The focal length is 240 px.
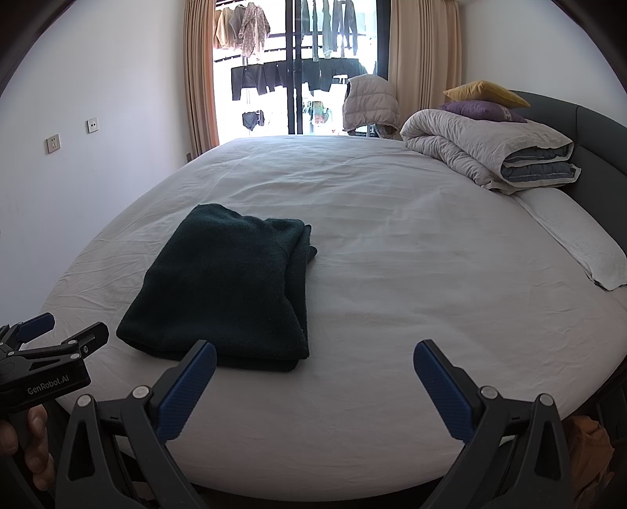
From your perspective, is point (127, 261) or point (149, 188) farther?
point (149, 188)

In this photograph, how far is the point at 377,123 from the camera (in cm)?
194.0

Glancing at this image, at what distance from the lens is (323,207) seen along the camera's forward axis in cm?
53.8

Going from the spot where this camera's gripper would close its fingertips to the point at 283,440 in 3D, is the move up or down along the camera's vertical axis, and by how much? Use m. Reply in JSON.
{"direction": "down", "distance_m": 0.127}

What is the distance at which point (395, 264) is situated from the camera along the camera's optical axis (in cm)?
39.0

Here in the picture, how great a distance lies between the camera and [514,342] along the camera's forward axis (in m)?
0.249

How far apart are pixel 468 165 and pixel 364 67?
9.058 feet

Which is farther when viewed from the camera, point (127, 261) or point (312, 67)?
point (312, 67)

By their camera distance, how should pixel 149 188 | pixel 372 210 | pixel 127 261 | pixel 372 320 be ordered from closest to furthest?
pixel 372 320 < pixel 127 261 < pixel 372 210 < pixel 149 188

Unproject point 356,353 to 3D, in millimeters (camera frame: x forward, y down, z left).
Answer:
(267, 97, -50)

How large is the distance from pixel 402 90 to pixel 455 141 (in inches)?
59.50

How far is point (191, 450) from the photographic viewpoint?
0.557 feet

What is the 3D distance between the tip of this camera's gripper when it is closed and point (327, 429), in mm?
138

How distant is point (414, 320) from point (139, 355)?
380 mm

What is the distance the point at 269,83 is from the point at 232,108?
0.729 m

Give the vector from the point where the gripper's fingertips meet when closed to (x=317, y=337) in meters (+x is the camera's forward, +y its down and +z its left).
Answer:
(0.156, 0.045, -0.003)

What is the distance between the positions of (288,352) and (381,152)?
3.762 ft

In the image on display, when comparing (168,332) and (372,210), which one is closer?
(168,332)

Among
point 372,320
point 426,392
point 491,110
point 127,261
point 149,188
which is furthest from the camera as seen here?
point 149,188

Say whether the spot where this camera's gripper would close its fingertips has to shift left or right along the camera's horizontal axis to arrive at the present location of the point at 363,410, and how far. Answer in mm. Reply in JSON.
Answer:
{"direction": "right", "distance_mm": 49}

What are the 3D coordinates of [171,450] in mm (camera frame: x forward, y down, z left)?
(165, 188, 149)

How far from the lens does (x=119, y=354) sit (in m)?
0.245

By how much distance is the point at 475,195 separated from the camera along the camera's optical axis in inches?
27.41

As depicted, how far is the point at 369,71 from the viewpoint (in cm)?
238.4

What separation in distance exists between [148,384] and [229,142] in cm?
143.3

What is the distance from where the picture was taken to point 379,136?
2.116m

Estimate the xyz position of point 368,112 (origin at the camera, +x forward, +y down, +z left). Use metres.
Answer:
(1.858, -1.487, -0.504)
